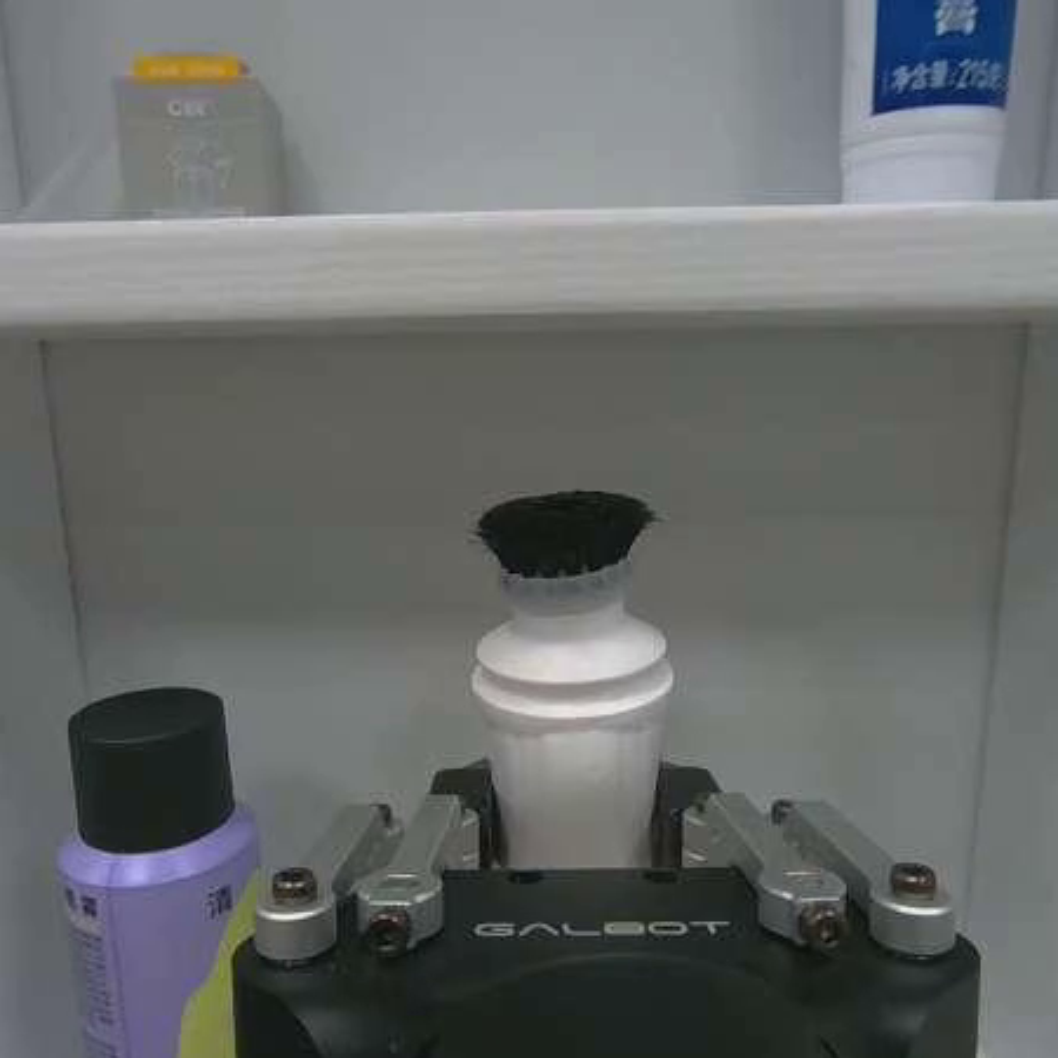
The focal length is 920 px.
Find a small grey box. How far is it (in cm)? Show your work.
Position in the image: (193, 144)
Edge pixels: (118, 136), (280, 136)
Apparent size = 280 - 118 = 162 px
Physical size ≈ 3.5 cm
Distance = focal length * physical size / apparent size = 920 * 3.5 / 162 = 19.9 cm
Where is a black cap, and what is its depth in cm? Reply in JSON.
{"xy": [151, 772], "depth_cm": 20.2}
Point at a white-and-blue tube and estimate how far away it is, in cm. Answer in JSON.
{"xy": [927, 97], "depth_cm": 18.8}
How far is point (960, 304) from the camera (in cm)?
15.9
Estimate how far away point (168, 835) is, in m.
0.205
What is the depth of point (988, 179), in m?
0.193
